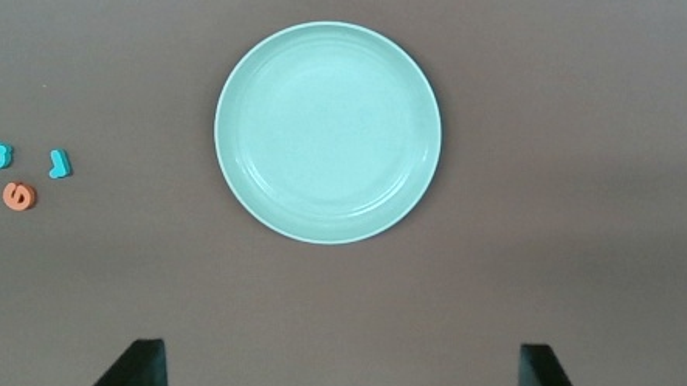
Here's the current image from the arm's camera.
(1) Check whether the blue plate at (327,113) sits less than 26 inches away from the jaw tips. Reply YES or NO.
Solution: YES
